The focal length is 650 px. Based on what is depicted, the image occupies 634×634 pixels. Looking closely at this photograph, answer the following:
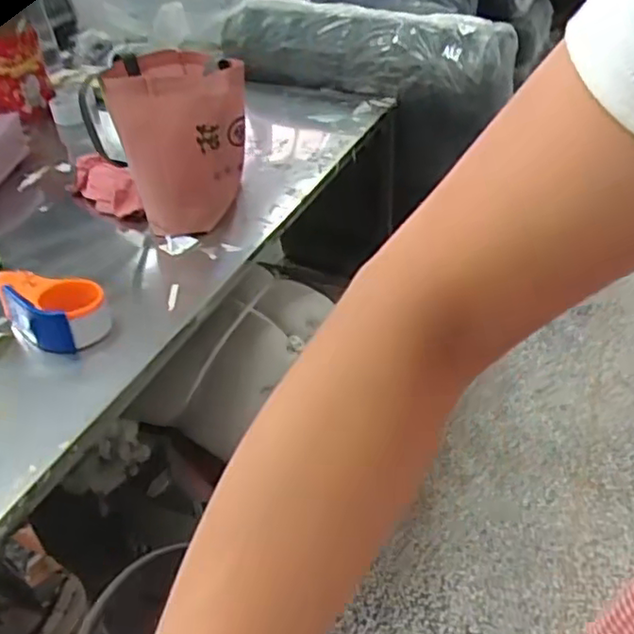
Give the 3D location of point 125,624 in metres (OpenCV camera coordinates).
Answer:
(-0.370, 0.595, 1.250)

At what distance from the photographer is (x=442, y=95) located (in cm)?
134.8

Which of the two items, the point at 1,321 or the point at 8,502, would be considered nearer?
the point at 8,502

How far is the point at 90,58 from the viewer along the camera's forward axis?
1890mm

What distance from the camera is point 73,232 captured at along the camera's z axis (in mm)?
1212

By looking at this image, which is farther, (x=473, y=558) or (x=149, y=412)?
(x=473, y=558)

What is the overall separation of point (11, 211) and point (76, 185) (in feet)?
0.511

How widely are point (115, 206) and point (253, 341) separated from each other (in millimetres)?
323

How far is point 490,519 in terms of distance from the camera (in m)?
1.334

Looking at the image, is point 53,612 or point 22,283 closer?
point 53,612

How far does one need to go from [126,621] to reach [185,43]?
5.086 feet

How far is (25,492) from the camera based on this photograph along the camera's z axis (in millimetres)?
626

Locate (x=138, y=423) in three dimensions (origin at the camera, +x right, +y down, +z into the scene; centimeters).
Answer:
(-24.6, 14.6, 88.8)

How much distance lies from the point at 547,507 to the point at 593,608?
0.211 meters

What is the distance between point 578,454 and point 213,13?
1.607m

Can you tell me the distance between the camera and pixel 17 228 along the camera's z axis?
117.4cm

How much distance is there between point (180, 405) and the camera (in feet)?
3.043

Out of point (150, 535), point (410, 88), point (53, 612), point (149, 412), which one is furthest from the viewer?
point (410, 88)

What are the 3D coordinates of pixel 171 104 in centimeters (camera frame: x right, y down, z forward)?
(-20.6, -30.0, 91.1)

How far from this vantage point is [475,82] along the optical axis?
4.399ft

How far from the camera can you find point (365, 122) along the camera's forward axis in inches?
54.25

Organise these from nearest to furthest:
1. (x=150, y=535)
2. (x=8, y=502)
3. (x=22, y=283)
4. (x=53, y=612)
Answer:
(x=8, y=502), (x=53, y=612), (x=22, y=283), (x=150, y=535)

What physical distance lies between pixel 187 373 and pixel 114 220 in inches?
11.88
